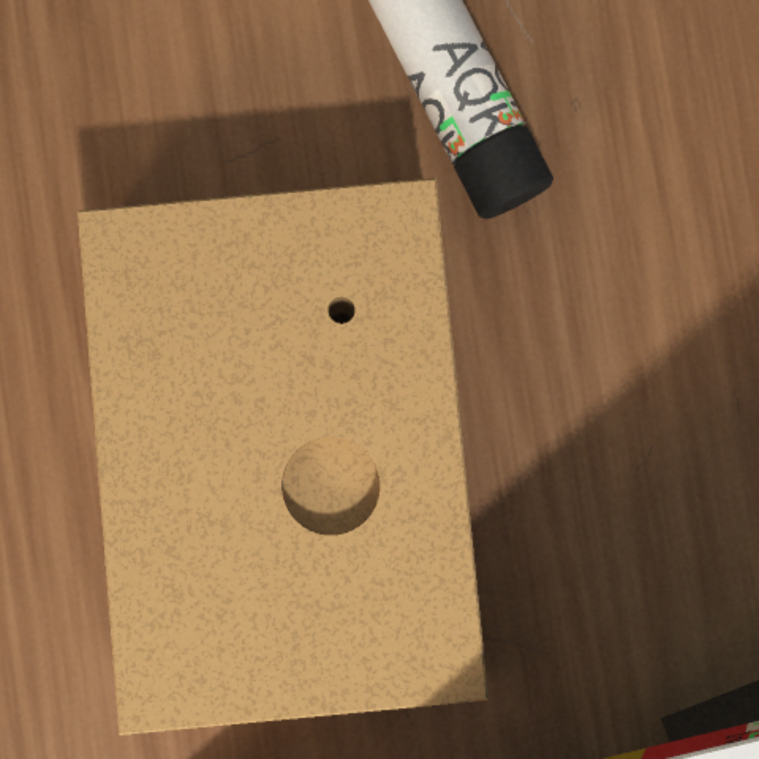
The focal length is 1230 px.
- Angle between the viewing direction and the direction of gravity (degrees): 4
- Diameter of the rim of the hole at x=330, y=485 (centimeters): 2
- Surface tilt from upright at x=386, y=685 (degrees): 90
